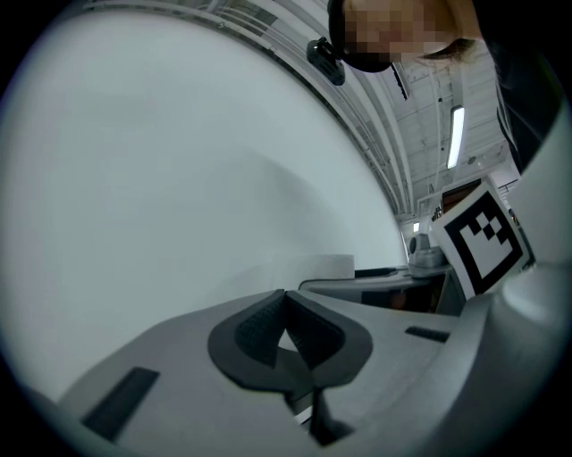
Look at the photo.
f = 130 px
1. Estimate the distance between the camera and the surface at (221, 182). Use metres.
Approx. 0.150 m
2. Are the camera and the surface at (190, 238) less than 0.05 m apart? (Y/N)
N
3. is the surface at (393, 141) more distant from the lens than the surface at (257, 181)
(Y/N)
Y
